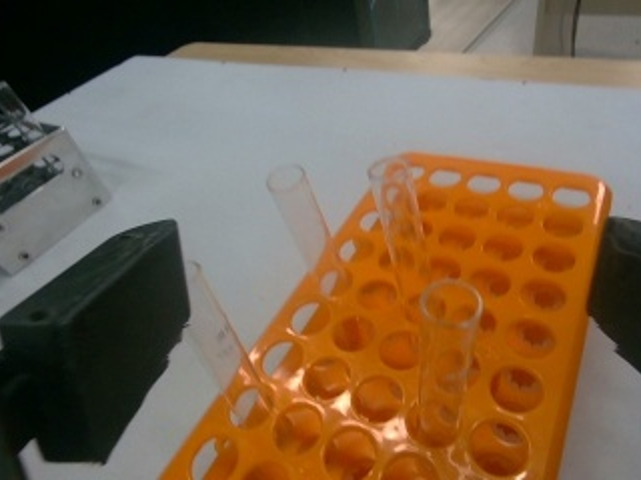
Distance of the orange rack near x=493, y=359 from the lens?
I'd say 6.3 inches.
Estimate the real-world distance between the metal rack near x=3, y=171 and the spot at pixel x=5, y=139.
Just about 1.9 inches.
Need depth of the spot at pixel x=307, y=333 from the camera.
7.6 inches.
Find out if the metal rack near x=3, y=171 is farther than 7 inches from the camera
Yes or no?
Yes.
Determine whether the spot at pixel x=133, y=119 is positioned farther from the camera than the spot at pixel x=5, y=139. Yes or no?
Yes.
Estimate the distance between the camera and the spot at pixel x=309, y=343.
Somewhere near 7.3 inches.
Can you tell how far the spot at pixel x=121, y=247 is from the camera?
That's 3.2 inches.
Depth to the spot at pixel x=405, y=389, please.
It's 6.3 inches away.
